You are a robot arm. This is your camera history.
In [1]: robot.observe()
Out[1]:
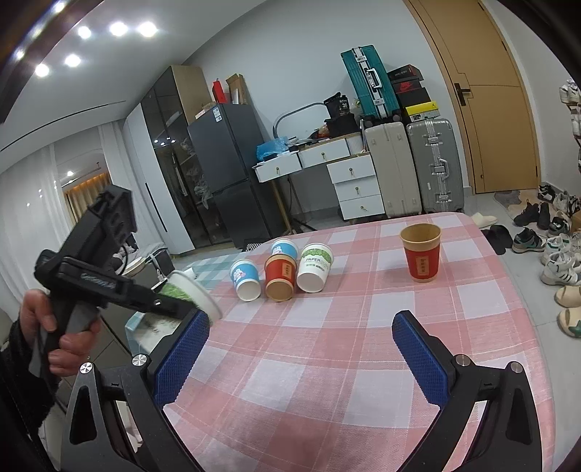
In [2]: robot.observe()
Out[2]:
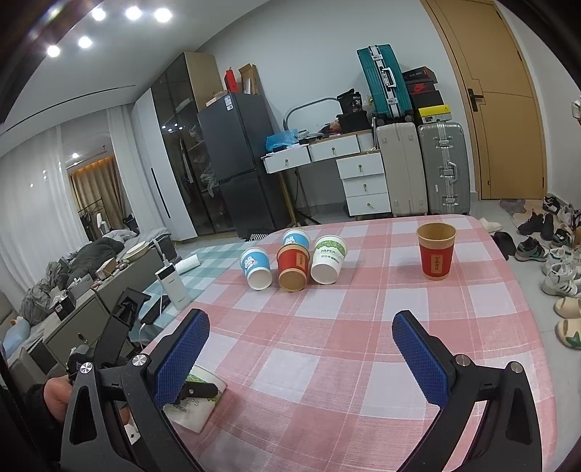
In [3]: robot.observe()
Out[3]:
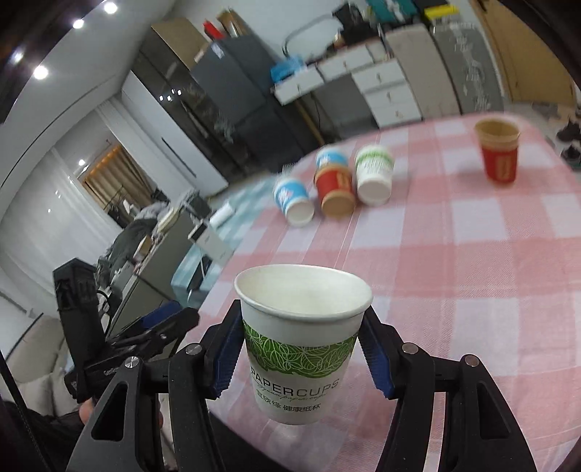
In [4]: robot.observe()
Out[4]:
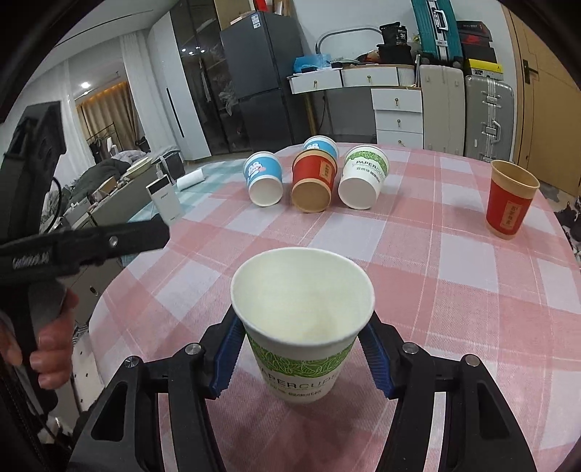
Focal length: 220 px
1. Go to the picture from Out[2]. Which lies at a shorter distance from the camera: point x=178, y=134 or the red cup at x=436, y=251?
The red cup at x=436, y=251
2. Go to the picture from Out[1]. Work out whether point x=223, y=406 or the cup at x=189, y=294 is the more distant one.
Point x=223, y=406
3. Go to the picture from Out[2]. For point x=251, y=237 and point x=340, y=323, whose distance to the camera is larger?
Point x=251, y=237
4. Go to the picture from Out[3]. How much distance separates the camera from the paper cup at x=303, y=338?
8.6 centimetres
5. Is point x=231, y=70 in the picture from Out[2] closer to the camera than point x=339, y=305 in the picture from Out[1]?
No
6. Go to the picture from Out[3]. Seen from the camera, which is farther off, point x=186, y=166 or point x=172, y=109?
Point x=186, y=166
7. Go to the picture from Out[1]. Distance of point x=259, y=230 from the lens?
220.7 centimetres
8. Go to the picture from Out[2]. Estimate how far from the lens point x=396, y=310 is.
32.0 centimetres
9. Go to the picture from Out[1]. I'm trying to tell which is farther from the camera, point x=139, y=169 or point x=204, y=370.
Point x=139, y=169
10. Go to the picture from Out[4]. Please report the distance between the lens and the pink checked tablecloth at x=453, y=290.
17.6 centimetres
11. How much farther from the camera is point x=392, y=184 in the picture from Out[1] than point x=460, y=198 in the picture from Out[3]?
128.3 centimetres
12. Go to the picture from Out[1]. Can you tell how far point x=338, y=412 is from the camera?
20.4 centimetres
